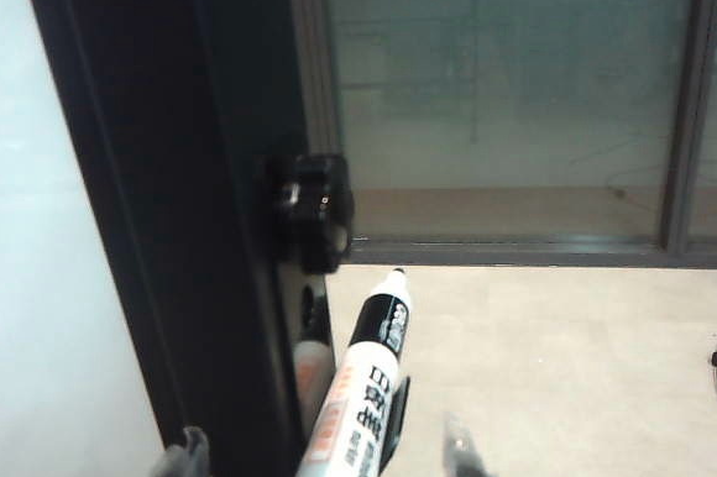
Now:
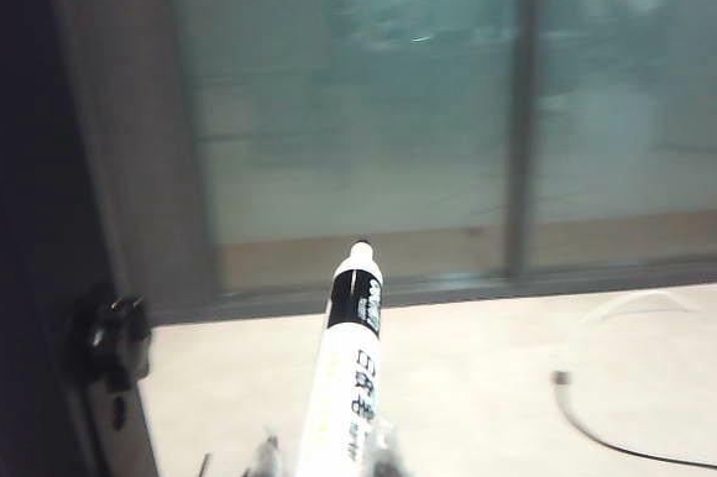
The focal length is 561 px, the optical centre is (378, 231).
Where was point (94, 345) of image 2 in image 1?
[290, 205]
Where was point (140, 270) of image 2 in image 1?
hidden
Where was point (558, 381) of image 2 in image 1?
[714, 362]
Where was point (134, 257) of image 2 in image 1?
hidden
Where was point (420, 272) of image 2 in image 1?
[556, 234]
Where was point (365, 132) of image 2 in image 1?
[505, 81]
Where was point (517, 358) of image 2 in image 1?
[663, 334]
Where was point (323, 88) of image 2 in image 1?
[463, 33]
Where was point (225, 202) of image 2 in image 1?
[358, 152]
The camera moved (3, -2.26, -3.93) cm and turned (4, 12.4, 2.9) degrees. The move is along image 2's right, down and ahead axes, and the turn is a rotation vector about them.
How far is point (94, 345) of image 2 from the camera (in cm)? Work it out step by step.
Same point in image 1: (290, 205)
Lens distortion: small
Without the rotation = (290, 205) rotated by (-4, -12.4, -2.9) degrees = (159, 252)
Shift in y = 252 - 345 = -93 px
Pixels from centre = 252 - 231 = 21 px
Depth = (focal length × move down - pixels from centre × move ahead) / shift = (561 × (-2.26) - 21 × (-3.93)) / (-93) = (-1267.86 - (-82.53)) / (-93) = -1185.33 / (-93) = 12.7 cm
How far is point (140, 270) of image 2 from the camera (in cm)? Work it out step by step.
Same point in image 1: hidden, so can't triangulate
Depth by eye ≈ 179.8 cm
